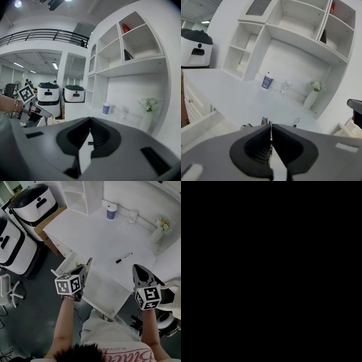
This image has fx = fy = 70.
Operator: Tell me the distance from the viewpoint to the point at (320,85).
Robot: 20.0 inches
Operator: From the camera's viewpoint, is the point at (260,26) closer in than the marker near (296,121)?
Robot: No
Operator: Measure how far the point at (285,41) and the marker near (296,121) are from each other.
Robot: 28.8 inches
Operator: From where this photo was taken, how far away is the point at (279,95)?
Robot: 25.0 inches
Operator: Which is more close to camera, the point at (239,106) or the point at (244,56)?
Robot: The point at (239,106)
